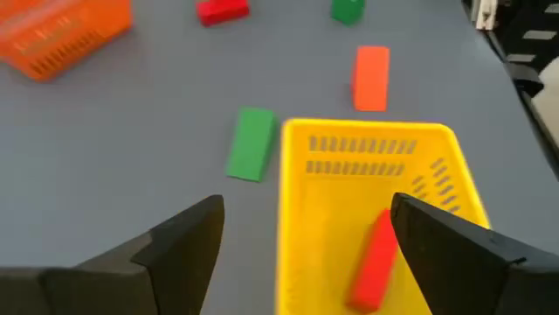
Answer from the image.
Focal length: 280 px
Which way should you move, and how far in each direction, so you point directly at the red block (inches)?
Right 1.9 inches / down 2.6 inches
Gripper-frame vertical error to the yellow tray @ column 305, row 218 (inches)?
Down 2.3 inches
What's the distance from my viewpoint to the yellow tray (inches)?
8.3 inches
